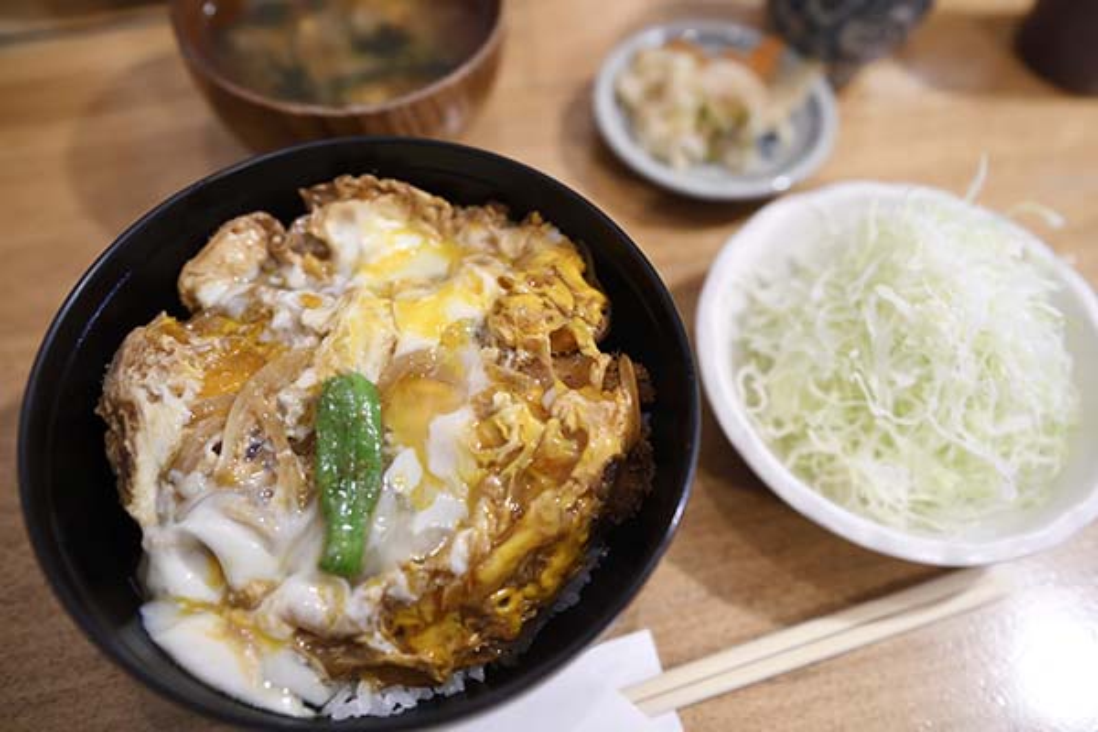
Input: Measured from the camera, is the wooden chopstick seen at <818, 639> farther than the scrambled egg topping seen at <445, 423>?
[A] Yes
[B] No
Output: A
Input: which is deeper the small white dish seen at <716, 176> or the shredded cabbage seen at <912, 366>
[A] the small white dish
[B] the shredded cabbage
Output: A
Input: Work out how far the wooden chopstick seen at <818, 639> is from the small white dish seen at <716, 176>.
[A] 0.262 meters
[B] 0.175 meters
[C] 0.117 meters
[D] 0.392 meters
Output: B
Input: i need the depth for the surface at <804, 304>
[A] 0.331 meters
[B] 0.160 meters
[C] 0.230 meters
Output: A
Input: Depth order question: does the surface at <851, 350> come after the surface at <584, 32> going away from the camera?
[A] Yes
[B] No
Output: B
